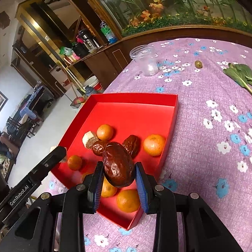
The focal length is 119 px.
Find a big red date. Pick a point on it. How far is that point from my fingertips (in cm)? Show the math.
Where the fingertips would meet: at (119, 166), depth ~ 12.9 cm
Big red date: at (118, 164), depth ~ 10.3 cm
Forward = object depth - fingertip depth = 10.3 - 12.9 = -2.6 cm
Right of the fingertips ~ -0.1 cm
Down from the fingertips ~ -0.9 cm
Straight-line distance = sqrt(forward**2 + right**2 + down**2) = sqrt((-2.6)**2 + (-0.1)**2 + (-0.9)**2) = 2.8 cm
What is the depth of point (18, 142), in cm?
299.2
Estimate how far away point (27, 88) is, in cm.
336.5
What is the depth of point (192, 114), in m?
0.193
